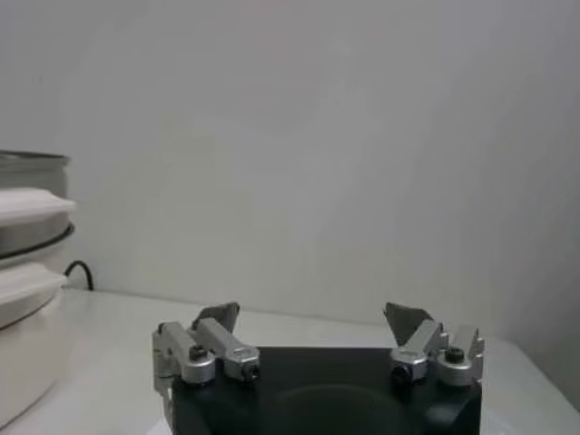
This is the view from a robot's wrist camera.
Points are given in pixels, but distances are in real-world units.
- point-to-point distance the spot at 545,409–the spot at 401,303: 21 cm.
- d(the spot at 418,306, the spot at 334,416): 47 cm.
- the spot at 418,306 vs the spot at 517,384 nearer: The spot at 517,384.
